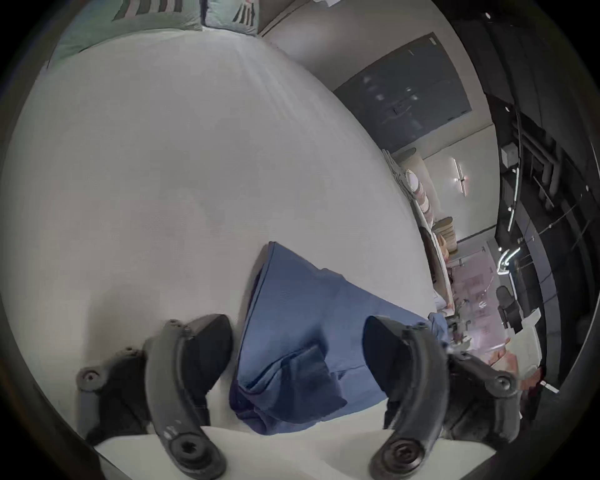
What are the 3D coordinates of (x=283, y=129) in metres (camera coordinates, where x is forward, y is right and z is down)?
(0.261, -0.029, -0.185)

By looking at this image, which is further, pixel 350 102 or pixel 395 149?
pixel 395 149

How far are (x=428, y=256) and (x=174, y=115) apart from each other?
6.963ft

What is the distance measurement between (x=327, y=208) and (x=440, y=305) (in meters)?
3.163

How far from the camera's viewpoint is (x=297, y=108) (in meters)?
0.349

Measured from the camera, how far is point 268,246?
15.6cm

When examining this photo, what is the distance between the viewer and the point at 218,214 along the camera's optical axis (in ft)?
0.452

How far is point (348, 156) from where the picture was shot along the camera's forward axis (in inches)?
17.98

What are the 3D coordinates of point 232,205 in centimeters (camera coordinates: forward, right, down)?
(15.0, -6.1, -3.0)

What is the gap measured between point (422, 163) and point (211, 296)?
11.307 feet

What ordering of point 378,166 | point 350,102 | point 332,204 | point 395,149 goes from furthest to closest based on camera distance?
point 395,149 → point 350,102 → point 378,166 → point 332,204

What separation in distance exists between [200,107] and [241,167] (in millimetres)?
106

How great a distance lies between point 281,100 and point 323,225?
0.303 meters

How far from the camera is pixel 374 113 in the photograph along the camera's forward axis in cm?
208.8

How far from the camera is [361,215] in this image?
0.350 meters

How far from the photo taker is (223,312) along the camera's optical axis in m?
0.112

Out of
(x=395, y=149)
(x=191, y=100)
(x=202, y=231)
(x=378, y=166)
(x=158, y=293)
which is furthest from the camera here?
(x=395, y=149)

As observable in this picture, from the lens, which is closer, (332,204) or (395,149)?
(332,204)

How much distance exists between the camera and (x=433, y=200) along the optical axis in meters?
2.903

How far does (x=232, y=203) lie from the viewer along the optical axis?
15.1 centimetres

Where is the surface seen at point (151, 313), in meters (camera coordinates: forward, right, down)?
(0.078, -0.092, 0.046)

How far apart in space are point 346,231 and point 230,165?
198 millimetres

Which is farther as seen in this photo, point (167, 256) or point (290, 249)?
point (290, 249)
